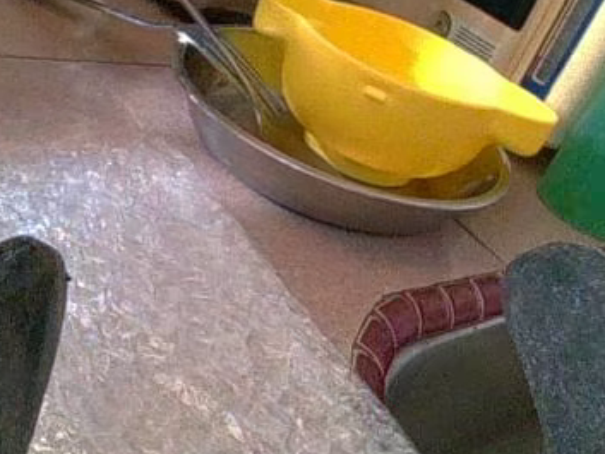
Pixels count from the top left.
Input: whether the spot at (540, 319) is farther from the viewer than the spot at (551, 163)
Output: No.
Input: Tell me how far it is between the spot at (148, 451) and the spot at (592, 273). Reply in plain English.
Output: Straight-line distance, the spot at (148, 451) to the spot at (592, 273): 0.104 m.
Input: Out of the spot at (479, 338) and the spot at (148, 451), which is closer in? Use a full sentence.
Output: Of the spot at (479, 338) and the spot at (148, 451), the shallower in depth is the spot at (148, 451).
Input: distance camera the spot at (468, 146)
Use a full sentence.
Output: Seen from the camera, the spot at (468, 146) lies at a depth of 0.305 m.
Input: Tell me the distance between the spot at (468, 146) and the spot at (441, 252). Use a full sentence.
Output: The estimated distance from the spot at (441, 252) to the spot at (468, 146) is 0.047 m.
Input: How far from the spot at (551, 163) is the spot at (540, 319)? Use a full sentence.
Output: The straight-line distance between the spot at (540, 319) and the spot at (551, 163) is 0.308 m.
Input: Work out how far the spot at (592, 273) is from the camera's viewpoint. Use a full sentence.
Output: The estimated depth of the spot at (592, 273) from the camera is 0.088 m.
